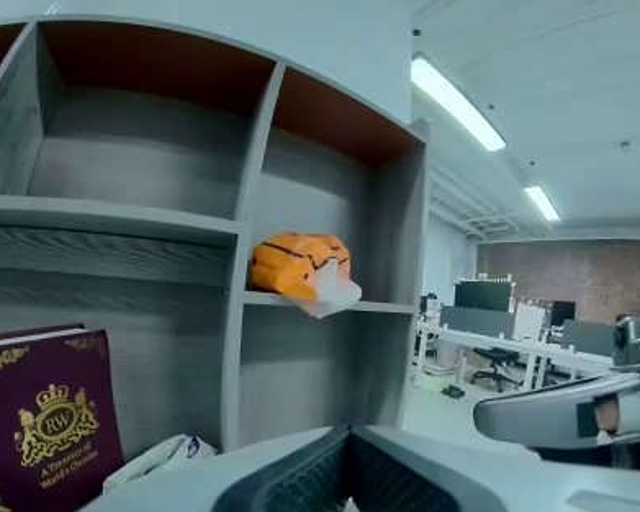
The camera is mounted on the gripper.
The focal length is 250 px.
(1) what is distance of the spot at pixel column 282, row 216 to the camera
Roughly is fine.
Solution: 40 centimeters.
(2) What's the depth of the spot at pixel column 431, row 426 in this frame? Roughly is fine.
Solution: 161 centimeters.
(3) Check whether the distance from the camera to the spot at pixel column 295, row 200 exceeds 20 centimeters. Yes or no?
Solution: Yes.
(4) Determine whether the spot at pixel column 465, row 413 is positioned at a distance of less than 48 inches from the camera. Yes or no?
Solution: No.
